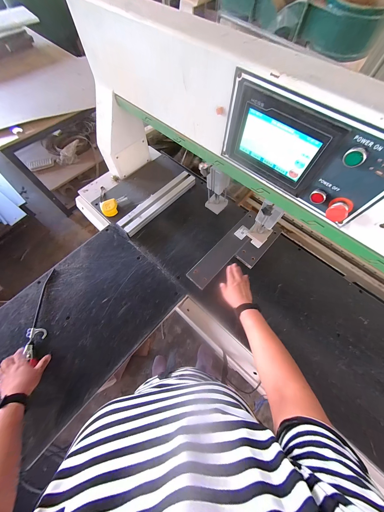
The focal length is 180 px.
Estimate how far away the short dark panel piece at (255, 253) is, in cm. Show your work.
Edges: (278, 227), (246, 266)
True span ≈ 20.3 cm
Span in the image = √((278 - 246)² + (266 - 227)²) = 50 px
Depth = focal length × true span / span in the image = 180 × 20.3 / 50 = 73.1 cm
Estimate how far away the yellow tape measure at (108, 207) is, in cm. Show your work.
Edges: (108, 199), (108, 217)
True span ≈ 7.9 cm
Span in the image = 217 - 199 = 18 px
Depth = focal length × true span / span in the image = 180 × 7.9 / 18 = 79.0 cm
